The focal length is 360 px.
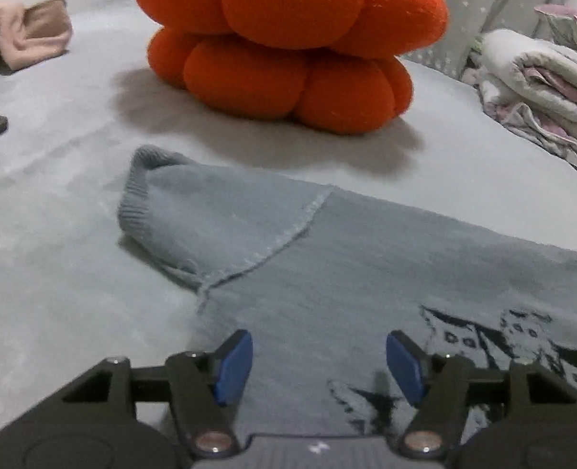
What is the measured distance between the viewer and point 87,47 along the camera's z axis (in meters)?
0.507

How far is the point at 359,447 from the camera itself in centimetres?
5.4

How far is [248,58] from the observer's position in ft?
1.062

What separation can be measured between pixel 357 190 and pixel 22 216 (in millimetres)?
267

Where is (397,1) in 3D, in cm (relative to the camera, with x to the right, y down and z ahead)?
(9.1, -20.7, 25.3)

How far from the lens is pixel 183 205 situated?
0.222 metres

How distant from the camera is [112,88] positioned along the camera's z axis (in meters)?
0.374

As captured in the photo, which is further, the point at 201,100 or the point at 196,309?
the point at 201,100

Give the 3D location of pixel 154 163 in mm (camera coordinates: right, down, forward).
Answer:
(-96, -51, 238)

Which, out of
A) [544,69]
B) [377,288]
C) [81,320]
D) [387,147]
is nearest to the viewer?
[81,320]

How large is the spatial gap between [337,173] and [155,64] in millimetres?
270

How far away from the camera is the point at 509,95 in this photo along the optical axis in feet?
2.447

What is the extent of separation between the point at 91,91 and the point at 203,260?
0.315 meters

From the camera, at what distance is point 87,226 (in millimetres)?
199

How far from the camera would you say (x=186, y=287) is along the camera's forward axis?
0.185m

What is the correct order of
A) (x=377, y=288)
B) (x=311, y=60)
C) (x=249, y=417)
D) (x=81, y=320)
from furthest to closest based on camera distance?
(x=311, y=60), (x=377, y=288), (x=81, y=320), (x=249, y=417)

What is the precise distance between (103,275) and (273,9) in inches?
9.05

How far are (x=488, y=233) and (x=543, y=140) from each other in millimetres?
720

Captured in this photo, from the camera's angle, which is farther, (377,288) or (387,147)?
(387,147)

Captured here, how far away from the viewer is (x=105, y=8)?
0.927m

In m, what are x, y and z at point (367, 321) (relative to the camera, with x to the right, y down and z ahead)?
(0.043, 0.048, 0.188)

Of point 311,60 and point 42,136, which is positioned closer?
point 42,136

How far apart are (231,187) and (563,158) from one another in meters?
0.924
